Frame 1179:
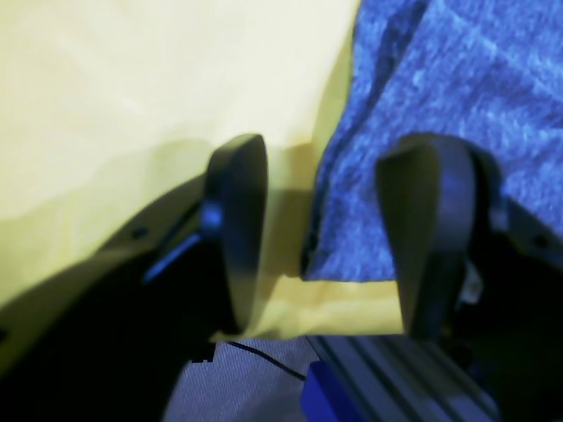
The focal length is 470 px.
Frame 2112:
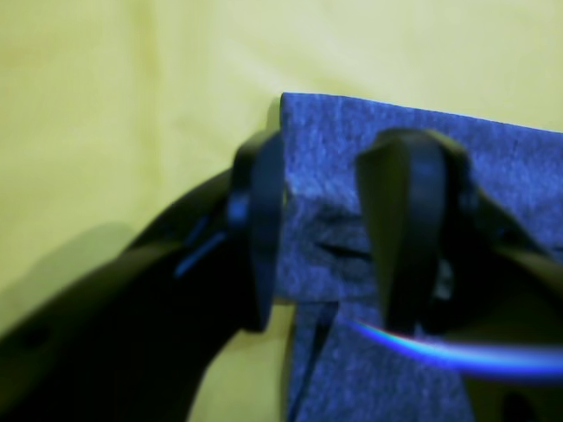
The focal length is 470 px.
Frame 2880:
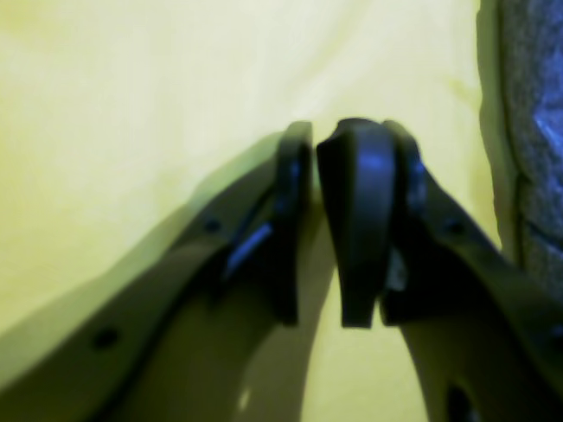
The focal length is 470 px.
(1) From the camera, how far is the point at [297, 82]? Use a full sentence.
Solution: The point at [297, 82] lies at roughly 4.9 inches from the camera.
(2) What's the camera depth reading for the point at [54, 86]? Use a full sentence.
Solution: In camera coordinates, the point at [54, 86] has a depth of 4.1 inches.
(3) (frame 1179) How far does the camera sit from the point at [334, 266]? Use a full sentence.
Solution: The camera is separated from the point at [334, 266] by 6.2 inches.
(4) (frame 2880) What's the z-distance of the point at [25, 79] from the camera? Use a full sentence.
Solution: The distance from the camera to the point at [25, 79] is 4.0 inches.
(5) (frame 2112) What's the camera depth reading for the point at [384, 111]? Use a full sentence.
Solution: The point at [384, 111] is at a depth of 8.4 inches.
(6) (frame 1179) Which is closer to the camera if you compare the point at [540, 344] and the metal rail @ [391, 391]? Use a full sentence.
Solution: The nearer to the camera, of the point at [540, 344] and the metal rail @ [391, 391], is the point at [540, 344].
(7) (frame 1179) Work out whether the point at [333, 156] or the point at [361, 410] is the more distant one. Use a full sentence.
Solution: Of the pair the point at [333, 156] and the point at [361, 410], the one farther out is the point at [361, 410].
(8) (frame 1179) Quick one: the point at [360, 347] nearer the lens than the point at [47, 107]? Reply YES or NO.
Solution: NO
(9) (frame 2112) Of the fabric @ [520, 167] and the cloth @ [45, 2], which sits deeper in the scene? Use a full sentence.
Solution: Comparing how far the fabric @ [520, 167] and the cloth @ [45, 2] are from the camera, the farther is the fabric.
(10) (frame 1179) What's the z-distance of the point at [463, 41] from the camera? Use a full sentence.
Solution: Looking through the camera, the point at [463, 41] is about 5.6 inches away.
